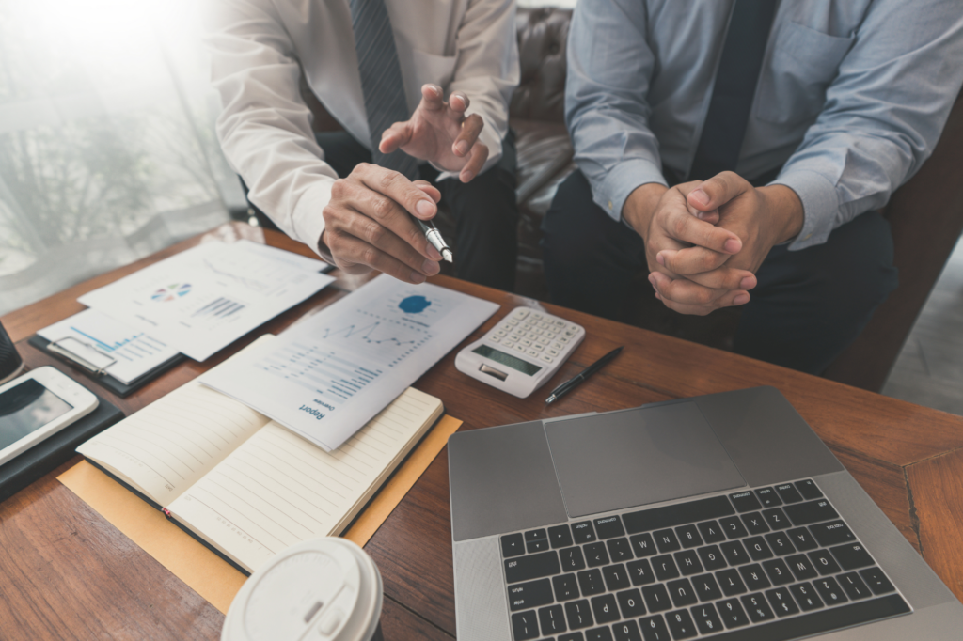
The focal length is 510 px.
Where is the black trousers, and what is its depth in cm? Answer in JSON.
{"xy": [782, 292], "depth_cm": 76.0}
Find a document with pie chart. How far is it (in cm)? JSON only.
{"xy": [351, 356], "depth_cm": 55.9}
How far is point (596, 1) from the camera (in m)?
0.770
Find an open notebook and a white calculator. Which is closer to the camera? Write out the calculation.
Open notebook: at (253, 469), depth ≈ 44.1 cm
White calculator: at (521, 351), depth ≈ 54.4 cm
Compare the depths: 44.1 < 54.4
Closer to the camera: open notebook
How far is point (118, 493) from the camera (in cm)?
44.4
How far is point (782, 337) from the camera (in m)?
0.785
